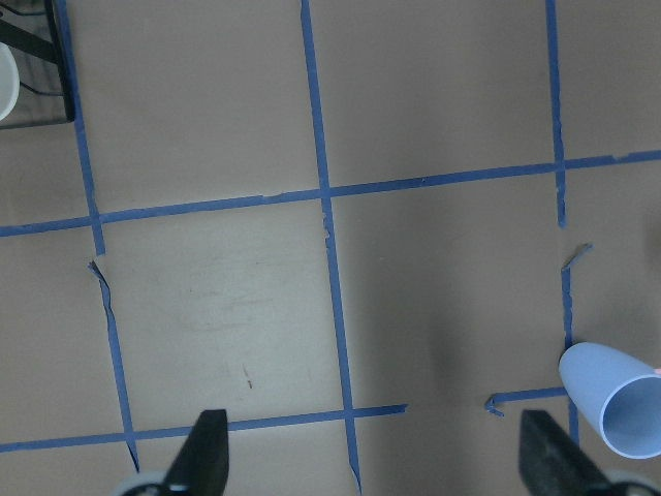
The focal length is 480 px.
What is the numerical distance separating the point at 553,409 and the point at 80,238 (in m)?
0.532

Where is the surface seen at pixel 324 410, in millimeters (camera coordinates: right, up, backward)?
(-9, -173, -515)

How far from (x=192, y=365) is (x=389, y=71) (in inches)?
14.41

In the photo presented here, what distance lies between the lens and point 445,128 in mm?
483

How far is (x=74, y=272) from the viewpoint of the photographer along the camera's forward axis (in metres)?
0.501

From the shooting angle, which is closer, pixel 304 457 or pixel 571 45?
pixel 571 45

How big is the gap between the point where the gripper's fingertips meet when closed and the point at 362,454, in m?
0.396

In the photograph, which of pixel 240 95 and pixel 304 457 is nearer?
pixel 240 95

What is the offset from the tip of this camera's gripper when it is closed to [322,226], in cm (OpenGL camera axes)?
(-2.3, 8.1, -33.4)

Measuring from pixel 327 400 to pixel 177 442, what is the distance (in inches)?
6.73

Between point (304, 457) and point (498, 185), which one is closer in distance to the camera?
point (498, 185)

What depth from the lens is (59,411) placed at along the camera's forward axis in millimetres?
517

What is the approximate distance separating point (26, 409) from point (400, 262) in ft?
1.422

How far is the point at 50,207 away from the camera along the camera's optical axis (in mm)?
493

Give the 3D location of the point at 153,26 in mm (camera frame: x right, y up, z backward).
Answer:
(-178, 221, -473)

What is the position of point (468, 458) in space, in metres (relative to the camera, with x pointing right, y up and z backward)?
(0.147, -0.226, -0.520)

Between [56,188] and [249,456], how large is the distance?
0.348 m

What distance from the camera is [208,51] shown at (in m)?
0.476

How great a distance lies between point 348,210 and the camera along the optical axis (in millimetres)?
492

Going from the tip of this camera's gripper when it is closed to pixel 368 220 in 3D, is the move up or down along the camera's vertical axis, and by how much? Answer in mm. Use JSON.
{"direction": "up", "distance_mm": 88}

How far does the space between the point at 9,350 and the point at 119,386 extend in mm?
123

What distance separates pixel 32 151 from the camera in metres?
0.487

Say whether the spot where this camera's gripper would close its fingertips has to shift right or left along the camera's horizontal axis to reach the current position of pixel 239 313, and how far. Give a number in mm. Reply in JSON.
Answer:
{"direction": "left", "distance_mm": 112}

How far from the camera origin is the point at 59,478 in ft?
1.725

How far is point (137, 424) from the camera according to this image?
0.518 m
